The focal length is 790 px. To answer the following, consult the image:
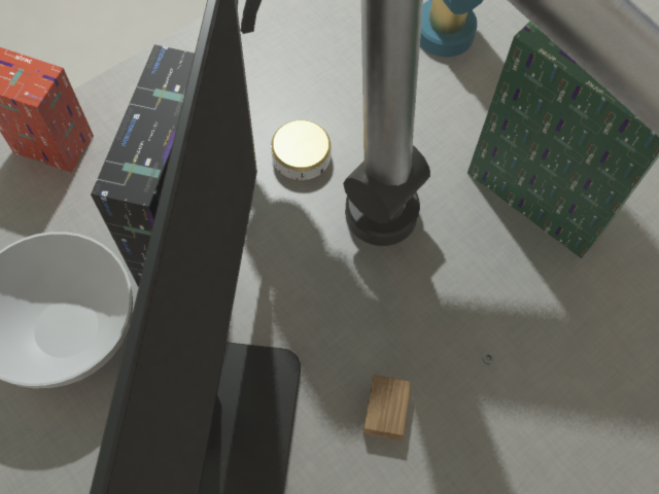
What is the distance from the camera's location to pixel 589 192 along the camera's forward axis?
98.0 cm

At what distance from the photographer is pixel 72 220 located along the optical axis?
1.107 m

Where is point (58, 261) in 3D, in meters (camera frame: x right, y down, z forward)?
(-0.349, 0.019, 1.042)

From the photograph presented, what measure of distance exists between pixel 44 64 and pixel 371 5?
1.613 ft

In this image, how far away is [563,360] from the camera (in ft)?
3.387

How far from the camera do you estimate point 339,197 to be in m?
1.131

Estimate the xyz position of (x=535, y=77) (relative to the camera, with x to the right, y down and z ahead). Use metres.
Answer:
(0.237, -0.195, 0.903)

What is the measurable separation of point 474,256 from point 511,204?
10.0cm

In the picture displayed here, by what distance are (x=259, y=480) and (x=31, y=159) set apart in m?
0.561

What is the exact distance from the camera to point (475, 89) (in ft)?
3.996

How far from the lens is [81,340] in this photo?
1030mm

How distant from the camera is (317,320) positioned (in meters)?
1.051

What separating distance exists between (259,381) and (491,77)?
59.5 centimetres

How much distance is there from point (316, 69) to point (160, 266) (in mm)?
739

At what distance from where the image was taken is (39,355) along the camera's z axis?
1018mm

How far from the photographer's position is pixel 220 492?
37.22 inches

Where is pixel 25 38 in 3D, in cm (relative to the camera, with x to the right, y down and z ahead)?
(-80.5, -55.3, 214.8)

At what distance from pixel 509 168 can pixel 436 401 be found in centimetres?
32.9
